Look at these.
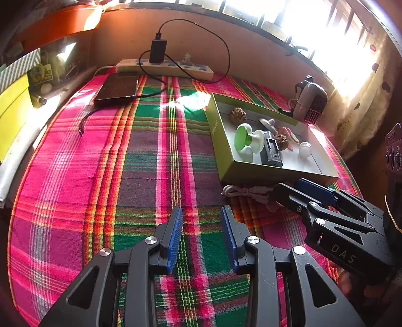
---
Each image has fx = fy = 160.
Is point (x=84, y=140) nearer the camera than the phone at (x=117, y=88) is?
yes
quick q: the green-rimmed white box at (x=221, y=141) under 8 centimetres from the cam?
no
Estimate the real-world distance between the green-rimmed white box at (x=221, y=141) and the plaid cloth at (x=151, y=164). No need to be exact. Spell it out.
eight centimetres
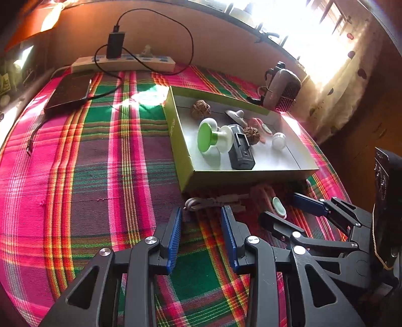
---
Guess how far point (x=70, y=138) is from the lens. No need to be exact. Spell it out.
thirteen centimetres
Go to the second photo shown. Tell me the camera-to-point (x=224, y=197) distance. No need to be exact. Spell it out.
fourteen centimetres
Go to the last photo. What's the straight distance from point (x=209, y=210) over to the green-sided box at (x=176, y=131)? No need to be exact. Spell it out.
nine centimetres
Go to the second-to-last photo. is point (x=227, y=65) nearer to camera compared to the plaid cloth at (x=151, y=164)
no
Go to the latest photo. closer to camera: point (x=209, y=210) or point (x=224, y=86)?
point (x=209, y=210)
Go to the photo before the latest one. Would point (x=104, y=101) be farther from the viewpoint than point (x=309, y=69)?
no
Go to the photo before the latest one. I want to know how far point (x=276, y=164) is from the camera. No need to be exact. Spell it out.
nineteen centimetres
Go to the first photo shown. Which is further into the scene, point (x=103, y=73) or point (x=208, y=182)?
point (x=103, y=73)
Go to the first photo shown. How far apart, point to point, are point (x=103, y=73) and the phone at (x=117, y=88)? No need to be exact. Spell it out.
seventeen centimetres
